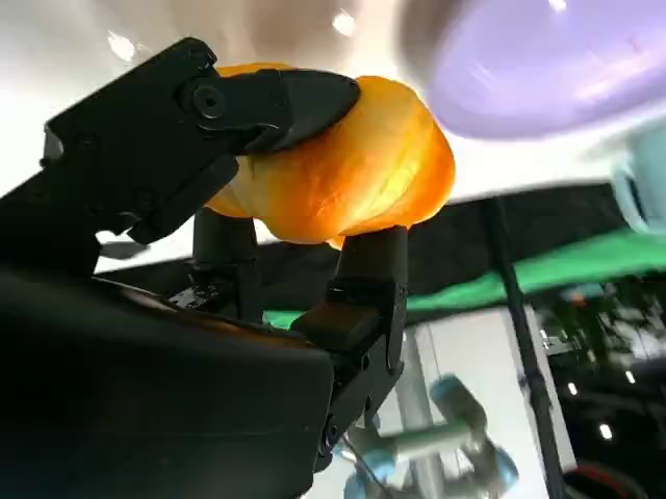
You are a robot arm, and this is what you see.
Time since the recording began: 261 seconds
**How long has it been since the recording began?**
261 seconds

**Who's closer to the camera, the point at x=510, y=186 or the point at x=509, y=285?**
the point at x=510, y=186

**Which has the larger depth value, the point at x=442, y=269 or the point at x=634, y=32?**
the point at x=442, y=269

**Find the distance between the plate at x=541, y=61 and the camera. [mm]**
223 mm

**From the camera's point of view, is the point at x=441, y=220 or the point at x=477, y=85 farther away?**
the point at x=441, y=220

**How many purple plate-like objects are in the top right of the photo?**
One

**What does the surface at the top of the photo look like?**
It is a shiny white surface with bright reflections on it.

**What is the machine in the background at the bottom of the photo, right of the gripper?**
A robot arm

